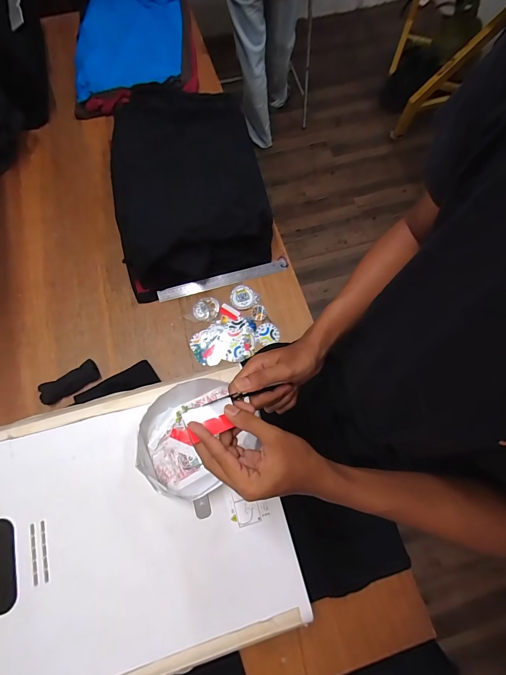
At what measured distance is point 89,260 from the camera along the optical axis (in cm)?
81.7

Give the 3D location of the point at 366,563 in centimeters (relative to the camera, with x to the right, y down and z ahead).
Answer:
(20.9, 41.7, 59.1)

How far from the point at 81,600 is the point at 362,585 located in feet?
1.560

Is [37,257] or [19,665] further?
[37,257]

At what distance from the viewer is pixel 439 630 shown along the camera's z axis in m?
1.221

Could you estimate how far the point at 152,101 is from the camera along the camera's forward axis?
2.757ft

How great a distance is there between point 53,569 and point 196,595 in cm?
21.6

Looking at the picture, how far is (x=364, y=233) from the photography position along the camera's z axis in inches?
70.47

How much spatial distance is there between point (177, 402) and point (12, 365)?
1.609 ft

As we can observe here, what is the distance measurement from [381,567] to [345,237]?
5.126ft

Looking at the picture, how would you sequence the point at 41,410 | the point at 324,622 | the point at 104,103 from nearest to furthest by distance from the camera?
1. the point at 324,622
2. the point at 41,410
3. the point at 104,103

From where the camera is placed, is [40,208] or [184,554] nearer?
[184,554]

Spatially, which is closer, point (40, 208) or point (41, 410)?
point (41, 410)

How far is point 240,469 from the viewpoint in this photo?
332 mm

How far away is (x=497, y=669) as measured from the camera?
1.181m

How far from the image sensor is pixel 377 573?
605mm

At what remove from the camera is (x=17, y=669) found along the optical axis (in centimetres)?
43.6

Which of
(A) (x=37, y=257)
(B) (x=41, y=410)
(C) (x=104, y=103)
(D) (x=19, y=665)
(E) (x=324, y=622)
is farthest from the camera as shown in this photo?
(C) (x=104, y=103)

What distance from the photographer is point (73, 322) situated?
2.539ft

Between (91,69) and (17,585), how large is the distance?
1.429m

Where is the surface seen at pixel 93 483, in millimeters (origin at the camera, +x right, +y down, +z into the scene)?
(-252, 231, 508)

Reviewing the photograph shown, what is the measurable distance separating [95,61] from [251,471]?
142.5 cm

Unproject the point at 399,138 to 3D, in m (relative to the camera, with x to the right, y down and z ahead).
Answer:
(0.921, -1.253, 2.019)
